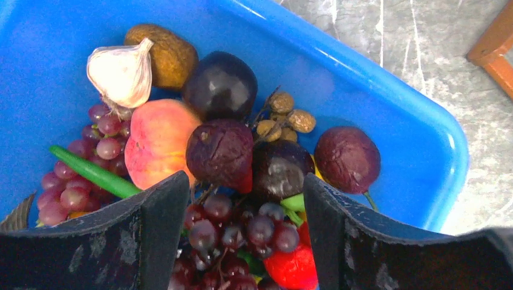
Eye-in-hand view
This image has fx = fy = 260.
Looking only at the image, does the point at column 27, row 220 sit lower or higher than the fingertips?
Lower
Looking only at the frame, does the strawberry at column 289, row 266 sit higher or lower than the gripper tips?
Lower
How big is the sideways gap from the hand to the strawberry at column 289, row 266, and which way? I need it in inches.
Right: 1.3 inches
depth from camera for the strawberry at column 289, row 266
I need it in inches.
~8.0 inches
